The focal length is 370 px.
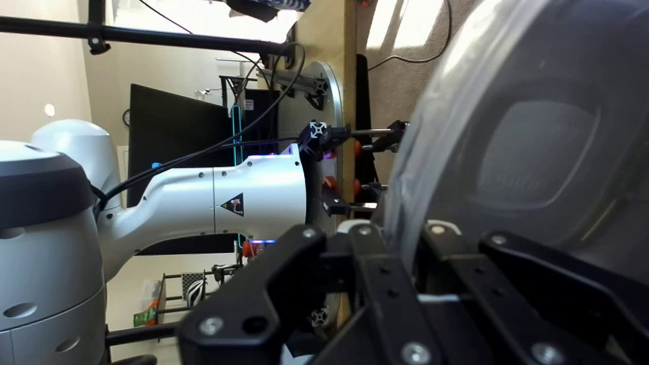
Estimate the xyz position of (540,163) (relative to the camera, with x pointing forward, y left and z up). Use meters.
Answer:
(0.177, -0.102, 0.010)

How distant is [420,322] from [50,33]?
2.898 ft

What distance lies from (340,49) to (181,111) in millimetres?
583

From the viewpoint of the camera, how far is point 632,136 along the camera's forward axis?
0.168 m

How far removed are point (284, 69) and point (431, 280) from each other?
80.0 cm

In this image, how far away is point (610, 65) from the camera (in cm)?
15.5

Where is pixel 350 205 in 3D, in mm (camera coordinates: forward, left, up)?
(463, -30, -27)

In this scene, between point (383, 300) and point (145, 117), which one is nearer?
point (383, 300)

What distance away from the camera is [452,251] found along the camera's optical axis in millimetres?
112

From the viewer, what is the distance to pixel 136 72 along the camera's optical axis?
4.219 m

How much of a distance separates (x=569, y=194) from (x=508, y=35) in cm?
10.9

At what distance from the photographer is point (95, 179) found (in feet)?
1.744

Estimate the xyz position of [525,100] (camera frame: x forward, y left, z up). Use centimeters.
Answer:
(16.3, -8.7, 3.7)

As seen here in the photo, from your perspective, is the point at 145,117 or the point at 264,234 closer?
the point at 264,234

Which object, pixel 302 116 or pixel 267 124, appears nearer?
pixel 302 116

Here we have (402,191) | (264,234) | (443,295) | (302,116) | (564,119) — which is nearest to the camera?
(443,295)

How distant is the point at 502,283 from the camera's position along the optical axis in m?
0.093

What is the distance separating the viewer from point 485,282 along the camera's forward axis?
93 millimetres

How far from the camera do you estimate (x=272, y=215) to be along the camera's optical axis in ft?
1.979

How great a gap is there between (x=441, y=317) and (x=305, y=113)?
2.038 ft

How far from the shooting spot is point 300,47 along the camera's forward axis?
0.738 meters

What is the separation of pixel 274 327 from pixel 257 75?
3.457 ft

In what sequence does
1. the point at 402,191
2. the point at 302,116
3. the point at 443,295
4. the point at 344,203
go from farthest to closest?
the point at 302,116
the point at 344,203
the point at 402,191
the point at 443,295
